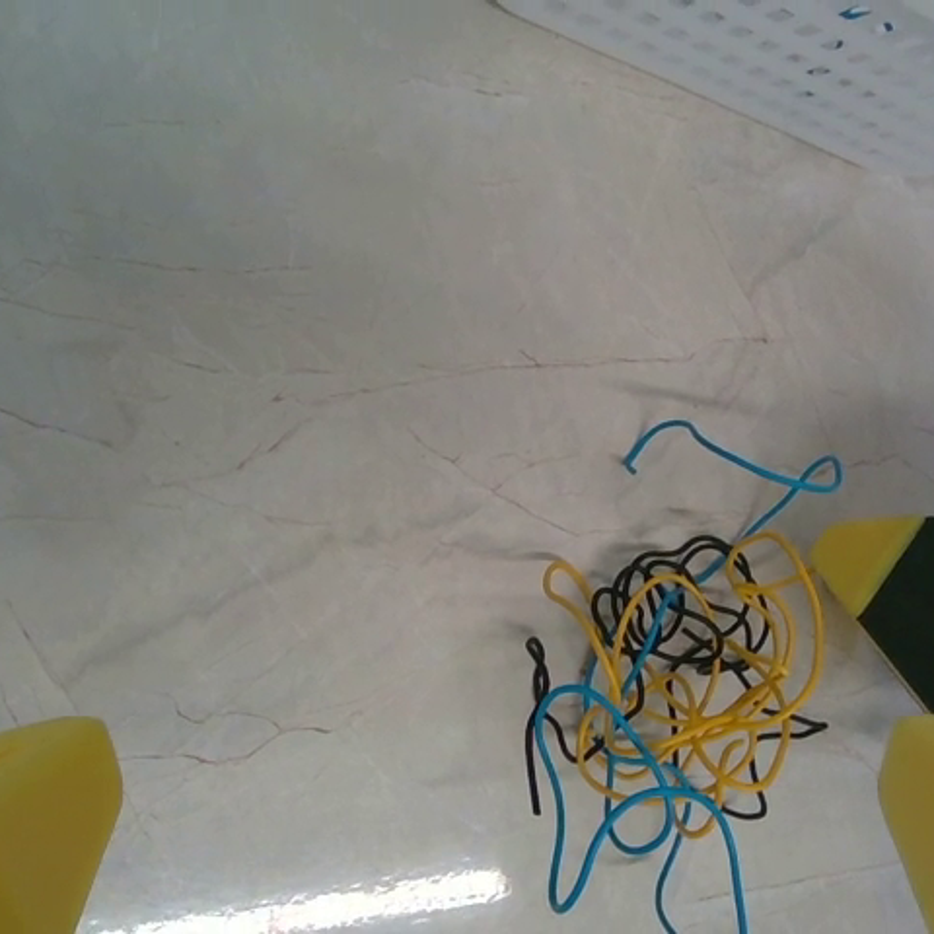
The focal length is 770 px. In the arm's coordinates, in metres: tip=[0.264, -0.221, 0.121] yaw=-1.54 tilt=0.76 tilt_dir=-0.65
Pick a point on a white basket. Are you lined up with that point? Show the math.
White basket: at (899, 86)
Spot straight below the gripper: (272, 662)
Gap right in the image ~ 0.155 m
Gap up in the image ~ 0.156 m
Image right, in the arm's axes = (cos(yaw), sin(yaw)) = (cos(-1.54), sin(-1.54)) = (0.031, -1.000)
Image up, in the arm's axes = (-sin(yaw), cos(yaw)) = (1.000, 0.031)
Move = gap right * image right + gap up * image up = 0.155 * (0.031, -1.000) + 0.156 * (1.000, 0.031) = (0.161, -0.150) m
New position = tip + move = (0.264, -0.221) + (0.161, -0.150) = (0.425, -0.371) m
Distance to move = sqrt(0.161**2 + (-0.150)**2) = 0.220 m
Lined up (within 0.02 m)? 0.220 >= 0.02, so no
